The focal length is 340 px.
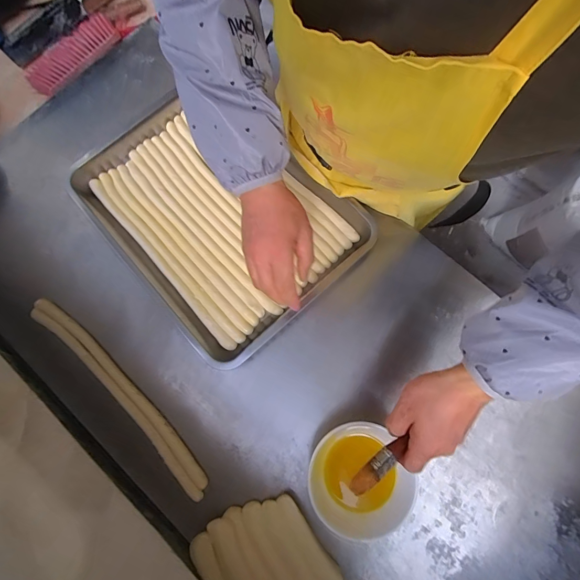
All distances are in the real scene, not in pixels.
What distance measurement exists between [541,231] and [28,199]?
54.56 inches

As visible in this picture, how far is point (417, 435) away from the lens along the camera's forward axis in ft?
1.210

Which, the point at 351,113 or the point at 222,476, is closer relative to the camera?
the point at 351,113

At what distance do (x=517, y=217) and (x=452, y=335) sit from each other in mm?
933

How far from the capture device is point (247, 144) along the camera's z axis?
0.351 meters

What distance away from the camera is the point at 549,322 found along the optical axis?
0.309 m

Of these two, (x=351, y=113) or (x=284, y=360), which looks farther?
(x=284, y=360)

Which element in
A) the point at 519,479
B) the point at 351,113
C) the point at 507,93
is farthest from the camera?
the point at 519,479

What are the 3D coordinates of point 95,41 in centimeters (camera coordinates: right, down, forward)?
(-40.0, -51.1, 69.8)

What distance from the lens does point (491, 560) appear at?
47.4 cm

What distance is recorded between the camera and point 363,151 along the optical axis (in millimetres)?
334

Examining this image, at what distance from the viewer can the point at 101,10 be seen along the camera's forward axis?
719 millimetres

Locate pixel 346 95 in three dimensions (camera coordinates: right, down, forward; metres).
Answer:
(0.047, -0.163, 0.281)

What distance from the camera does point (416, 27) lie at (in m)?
0.203

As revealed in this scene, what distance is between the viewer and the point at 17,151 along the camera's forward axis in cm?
65.9

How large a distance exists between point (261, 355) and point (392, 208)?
32.0 cm

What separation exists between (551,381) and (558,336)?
0.139 ft

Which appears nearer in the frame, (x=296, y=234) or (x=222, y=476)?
(x=296, y=234)

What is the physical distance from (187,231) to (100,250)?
15.9 cm

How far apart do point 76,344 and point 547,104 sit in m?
0.629

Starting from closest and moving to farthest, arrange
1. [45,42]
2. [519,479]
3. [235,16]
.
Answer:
[235,16]
[519,479]
[45,42]

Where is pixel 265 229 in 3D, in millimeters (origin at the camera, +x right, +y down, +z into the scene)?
(-28, -68, 383)

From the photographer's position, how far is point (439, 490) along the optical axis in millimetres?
497
